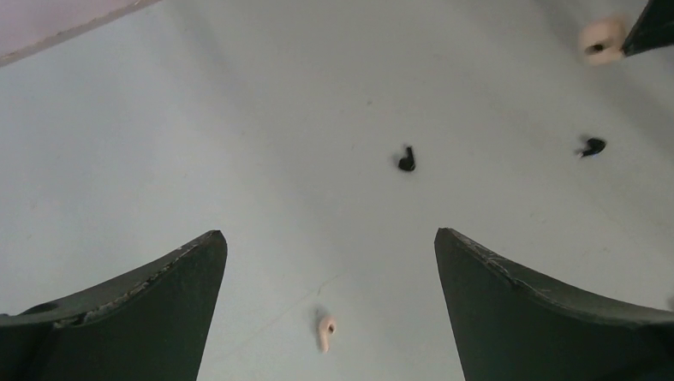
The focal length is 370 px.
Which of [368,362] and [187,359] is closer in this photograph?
[187,359]

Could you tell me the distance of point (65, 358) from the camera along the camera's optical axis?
62 mm

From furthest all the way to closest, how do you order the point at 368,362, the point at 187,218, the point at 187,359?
the point at 187,218 > the point at 368,362 > the point at 187,359

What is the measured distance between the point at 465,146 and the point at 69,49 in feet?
1.53

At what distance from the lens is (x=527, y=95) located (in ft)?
1.42

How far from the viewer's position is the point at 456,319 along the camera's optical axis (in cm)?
12.4

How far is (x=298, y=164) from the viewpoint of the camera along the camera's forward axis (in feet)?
1.28

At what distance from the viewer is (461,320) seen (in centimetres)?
11.9

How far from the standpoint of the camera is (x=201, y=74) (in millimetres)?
419

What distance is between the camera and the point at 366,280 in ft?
1.18

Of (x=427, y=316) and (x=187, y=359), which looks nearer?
(x=187, y=359)

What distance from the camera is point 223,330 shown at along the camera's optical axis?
33.9 cm

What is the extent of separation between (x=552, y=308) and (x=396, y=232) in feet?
0.99

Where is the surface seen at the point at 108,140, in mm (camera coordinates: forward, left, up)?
(389, 245, 53)

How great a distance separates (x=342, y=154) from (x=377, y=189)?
0.05 meters

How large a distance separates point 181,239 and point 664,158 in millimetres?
533

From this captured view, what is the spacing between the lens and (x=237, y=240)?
0.36 m

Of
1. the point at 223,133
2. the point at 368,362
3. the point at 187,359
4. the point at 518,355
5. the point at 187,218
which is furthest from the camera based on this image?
the point at 223,133

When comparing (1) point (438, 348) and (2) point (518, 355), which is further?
(1) point (438, 348)

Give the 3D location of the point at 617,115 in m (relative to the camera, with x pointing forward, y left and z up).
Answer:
(0.430, -0.327, 0.088)

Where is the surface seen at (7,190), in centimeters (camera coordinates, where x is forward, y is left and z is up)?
(36.8, 33.6, 0.0)

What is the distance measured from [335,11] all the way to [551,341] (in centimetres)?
46.1

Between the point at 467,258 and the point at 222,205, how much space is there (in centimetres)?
30.4
